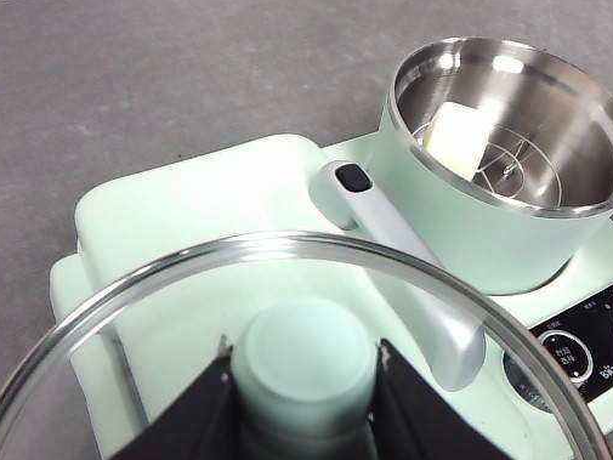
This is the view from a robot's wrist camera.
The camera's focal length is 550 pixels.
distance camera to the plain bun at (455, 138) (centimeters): 35.0
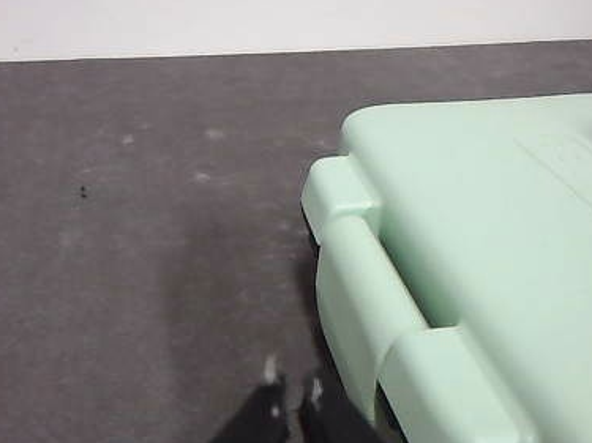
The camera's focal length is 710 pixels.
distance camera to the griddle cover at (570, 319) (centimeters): 20.9
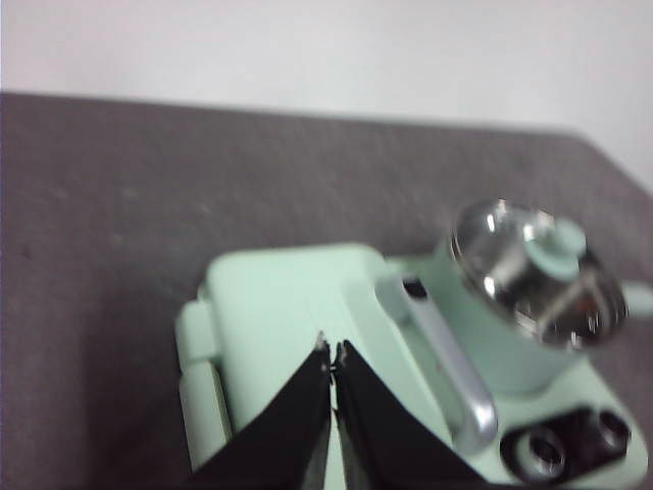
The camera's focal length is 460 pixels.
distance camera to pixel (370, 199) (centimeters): 63.7
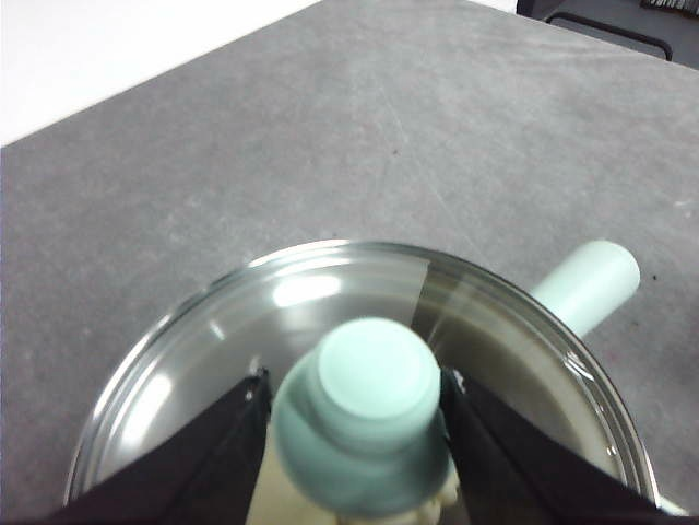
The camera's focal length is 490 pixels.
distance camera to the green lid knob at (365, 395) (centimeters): 10.4
